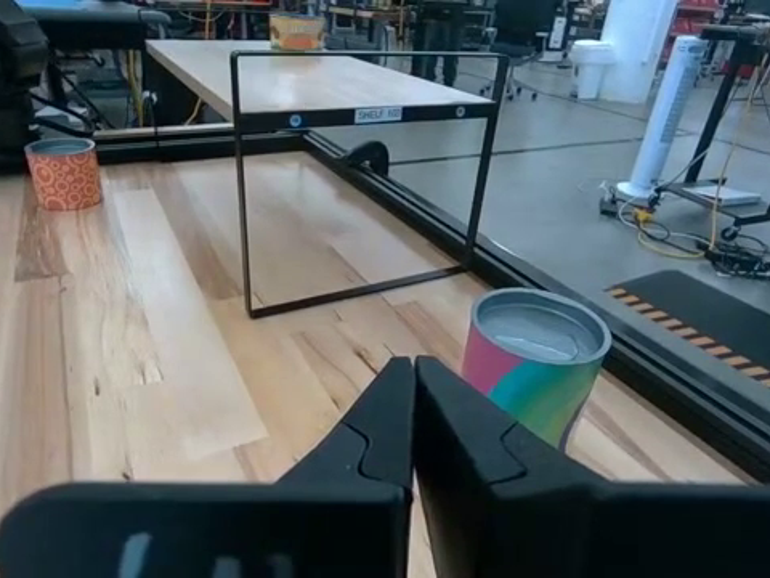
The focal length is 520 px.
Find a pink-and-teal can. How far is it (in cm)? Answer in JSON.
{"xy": [539, 339], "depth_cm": 25.1}
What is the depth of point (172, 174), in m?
0.645
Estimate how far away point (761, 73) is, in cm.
185.7
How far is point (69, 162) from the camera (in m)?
0.513
